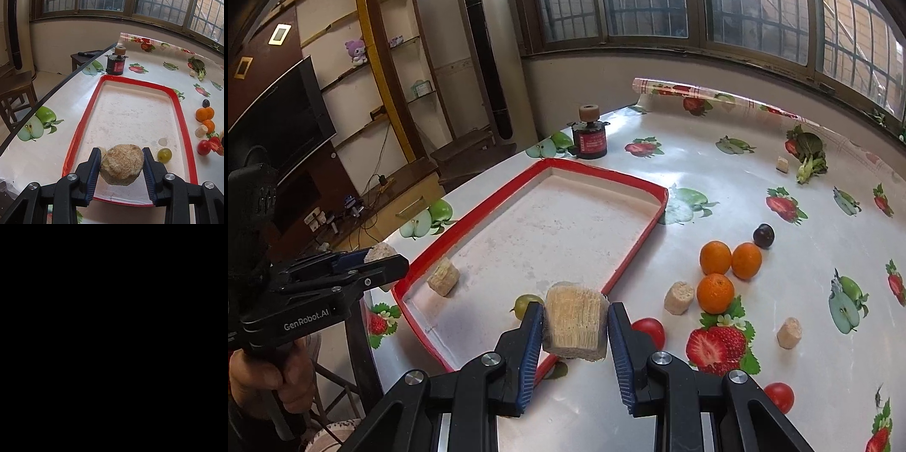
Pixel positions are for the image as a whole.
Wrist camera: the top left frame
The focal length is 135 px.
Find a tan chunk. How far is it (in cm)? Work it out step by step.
Position in the image: (121, 164)
Edge pixels: (100, 165), (143, 164)
Span in the image = sqrt((143 - 100)^2 + (165 - 164)^2) = 43 px
Real span: about 3.3 cm
Distance from the camera = focal length * real span / span in the image = 135 * 3.3 / 43 = 10.4 cm
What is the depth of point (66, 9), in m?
1.259
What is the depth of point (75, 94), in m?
0.310
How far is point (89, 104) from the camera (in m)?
0.261
